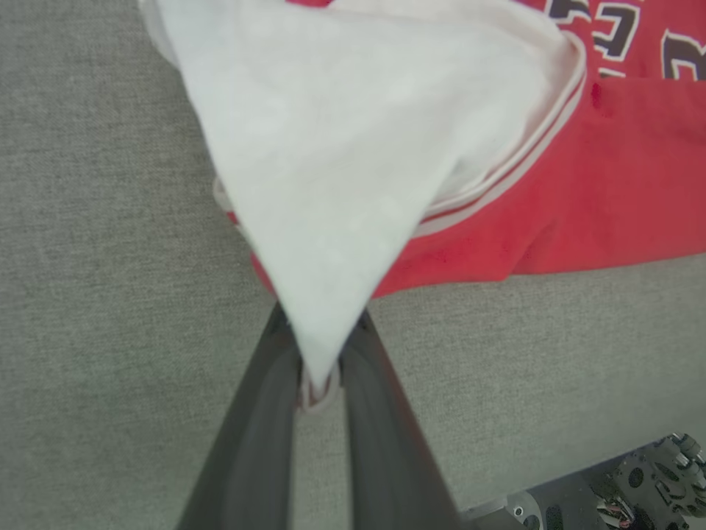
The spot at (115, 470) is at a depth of 12 cm.
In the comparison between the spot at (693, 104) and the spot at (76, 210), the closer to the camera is the spot at (76, 210).
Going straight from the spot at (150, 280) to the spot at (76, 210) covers 3 cm.
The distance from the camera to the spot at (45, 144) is 10 cm.
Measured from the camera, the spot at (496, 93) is 12 cm away.
